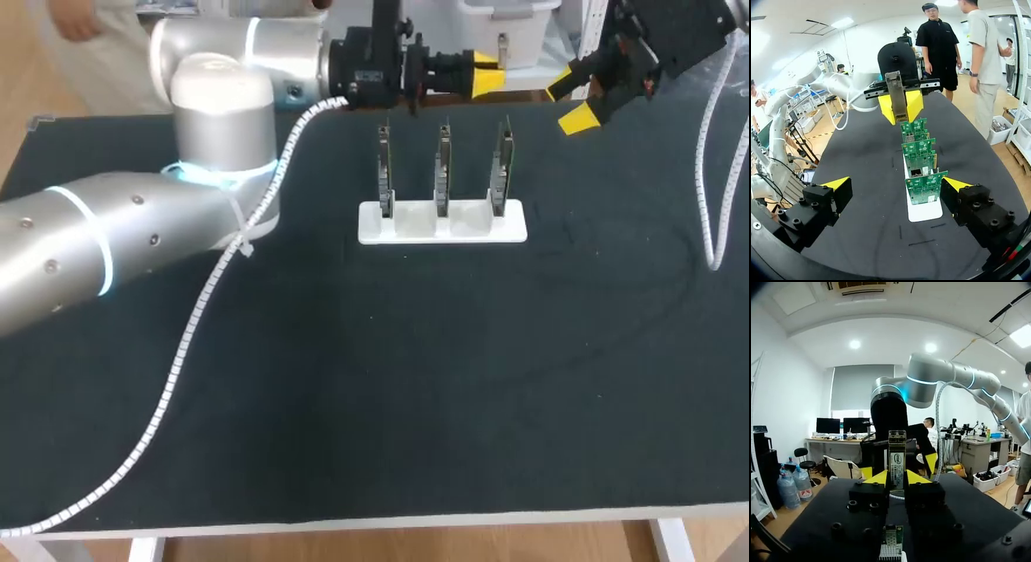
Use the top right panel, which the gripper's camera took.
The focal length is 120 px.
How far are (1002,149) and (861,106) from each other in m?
1.574

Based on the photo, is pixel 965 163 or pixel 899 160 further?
pixel 899 160

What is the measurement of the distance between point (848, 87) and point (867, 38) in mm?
3897

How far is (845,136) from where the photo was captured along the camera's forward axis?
589mm

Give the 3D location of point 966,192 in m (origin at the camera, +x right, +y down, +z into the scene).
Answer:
(0.047, 0.034, 0.062)

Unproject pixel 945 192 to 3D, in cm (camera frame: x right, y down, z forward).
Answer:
(4.5, 4.5, 9.1)

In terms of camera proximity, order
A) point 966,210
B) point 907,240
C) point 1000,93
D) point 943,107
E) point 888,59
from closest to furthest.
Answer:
point 966,210
point 888,59
point 907,240
point 943,107
point 1000,93

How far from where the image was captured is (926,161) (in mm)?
255

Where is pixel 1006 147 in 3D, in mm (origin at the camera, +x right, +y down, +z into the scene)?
(1403, 104, 1006)

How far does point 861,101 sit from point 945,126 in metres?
0.332

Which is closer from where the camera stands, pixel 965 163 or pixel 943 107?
pixel 965 163

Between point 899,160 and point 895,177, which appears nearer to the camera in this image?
point 895,177

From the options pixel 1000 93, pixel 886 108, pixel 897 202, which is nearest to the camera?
pixel 886 108

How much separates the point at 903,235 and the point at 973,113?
6.889 ft

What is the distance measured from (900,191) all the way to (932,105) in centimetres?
48.3

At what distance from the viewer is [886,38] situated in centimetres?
280.5

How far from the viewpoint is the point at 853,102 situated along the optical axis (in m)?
0.353

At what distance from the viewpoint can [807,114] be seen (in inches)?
122.45

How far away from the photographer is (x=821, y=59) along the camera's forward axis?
9.728 feet

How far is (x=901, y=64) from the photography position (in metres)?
0.183

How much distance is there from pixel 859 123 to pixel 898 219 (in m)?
0.514

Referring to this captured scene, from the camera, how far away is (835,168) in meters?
0.432

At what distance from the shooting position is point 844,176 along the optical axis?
394 millimetres
